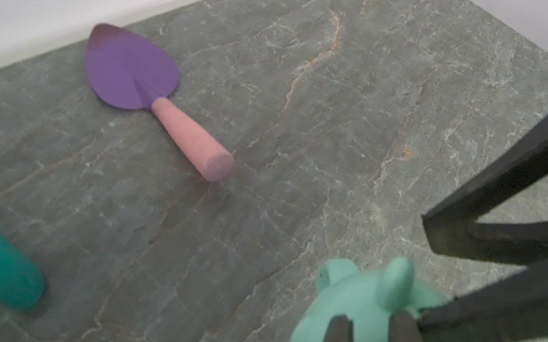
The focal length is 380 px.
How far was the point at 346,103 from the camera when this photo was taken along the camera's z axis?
0.397 meters

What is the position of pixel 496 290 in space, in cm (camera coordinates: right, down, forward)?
(4.6, 2.3, 7.4)

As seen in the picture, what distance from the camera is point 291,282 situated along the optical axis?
0.985ft

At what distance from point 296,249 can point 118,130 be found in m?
0.185

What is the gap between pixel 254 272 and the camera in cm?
30.5

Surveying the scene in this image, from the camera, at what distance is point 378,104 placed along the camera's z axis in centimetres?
39.7

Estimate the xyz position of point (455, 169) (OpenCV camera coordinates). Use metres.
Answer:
(0.182, -0.001, 0.356)

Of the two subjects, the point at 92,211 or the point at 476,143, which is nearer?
the point at 92,211

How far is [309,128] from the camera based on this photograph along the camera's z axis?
377mm

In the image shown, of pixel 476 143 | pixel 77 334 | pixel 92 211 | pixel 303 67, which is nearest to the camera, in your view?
pixel 77 334

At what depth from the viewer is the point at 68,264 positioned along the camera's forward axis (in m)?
0.310

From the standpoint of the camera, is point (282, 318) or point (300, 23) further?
point (300, 23)

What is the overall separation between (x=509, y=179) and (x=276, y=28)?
1.322ft

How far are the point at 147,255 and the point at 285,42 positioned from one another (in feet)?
0.844

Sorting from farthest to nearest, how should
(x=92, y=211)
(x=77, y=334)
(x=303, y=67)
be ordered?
(x=303, y=67) → (x=92, y=211) → (x=77, y=334)

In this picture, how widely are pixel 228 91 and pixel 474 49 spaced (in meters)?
0.327

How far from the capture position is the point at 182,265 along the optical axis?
0.308 m

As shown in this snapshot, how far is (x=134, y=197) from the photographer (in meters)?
0.337

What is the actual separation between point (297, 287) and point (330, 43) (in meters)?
0.273

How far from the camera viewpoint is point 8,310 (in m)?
0.296

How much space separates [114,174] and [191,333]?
0.137 meters

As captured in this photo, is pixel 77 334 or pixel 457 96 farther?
pixel 457 96

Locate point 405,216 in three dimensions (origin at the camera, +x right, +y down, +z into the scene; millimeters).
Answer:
(118, 38, 329)
